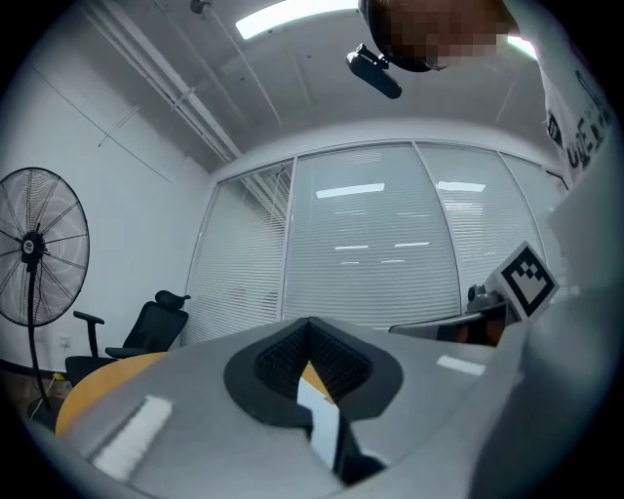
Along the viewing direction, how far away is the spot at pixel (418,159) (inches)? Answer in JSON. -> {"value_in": 37.7}
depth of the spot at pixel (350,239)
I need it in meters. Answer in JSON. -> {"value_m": 0.933}
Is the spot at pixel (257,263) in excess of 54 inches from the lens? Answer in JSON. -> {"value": false}
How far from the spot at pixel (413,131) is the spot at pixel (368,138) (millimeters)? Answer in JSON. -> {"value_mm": 515}
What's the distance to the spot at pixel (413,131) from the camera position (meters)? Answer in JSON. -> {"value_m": 1.054}
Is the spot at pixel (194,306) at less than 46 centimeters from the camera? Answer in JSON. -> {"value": false}
